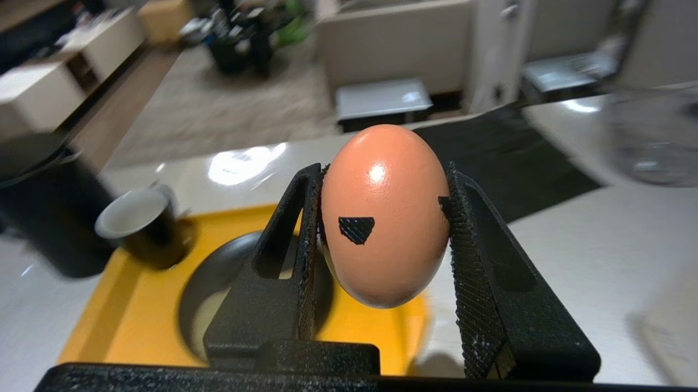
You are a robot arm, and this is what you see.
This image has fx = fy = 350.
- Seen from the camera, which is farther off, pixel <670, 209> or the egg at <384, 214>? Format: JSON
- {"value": "pixel <670, 209>"}
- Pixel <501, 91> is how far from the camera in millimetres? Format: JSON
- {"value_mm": 1725}
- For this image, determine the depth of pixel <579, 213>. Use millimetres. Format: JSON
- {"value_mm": 509}
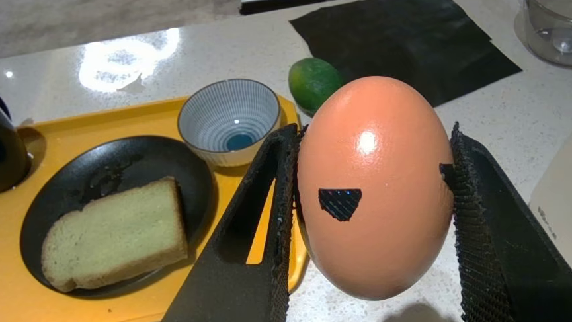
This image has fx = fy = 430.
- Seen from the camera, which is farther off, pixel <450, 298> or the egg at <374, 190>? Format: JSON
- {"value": "pixel <450, 298>"}
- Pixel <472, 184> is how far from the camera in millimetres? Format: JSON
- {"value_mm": 92}
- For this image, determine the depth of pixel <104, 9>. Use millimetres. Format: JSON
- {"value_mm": 2371}
